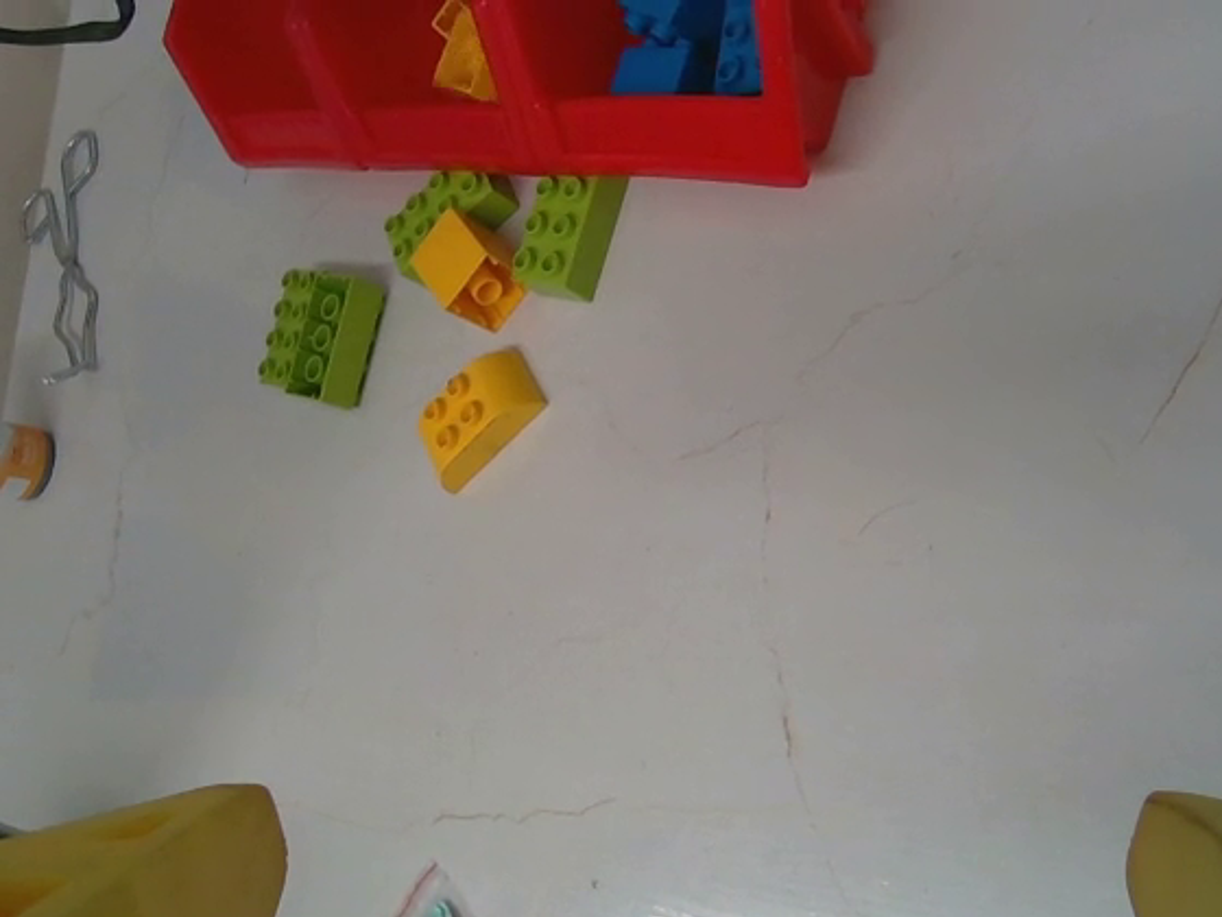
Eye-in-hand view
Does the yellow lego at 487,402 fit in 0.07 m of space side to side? yes
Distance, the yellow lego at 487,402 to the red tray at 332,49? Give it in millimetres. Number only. 169
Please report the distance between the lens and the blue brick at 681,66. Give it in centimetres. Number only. 31.4
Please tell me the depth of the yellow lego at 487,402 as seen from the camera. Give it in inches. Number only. 14.2
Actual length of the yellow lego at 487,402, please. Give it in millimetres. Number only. 58
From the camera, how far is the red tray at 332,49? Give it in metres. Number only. 0.366
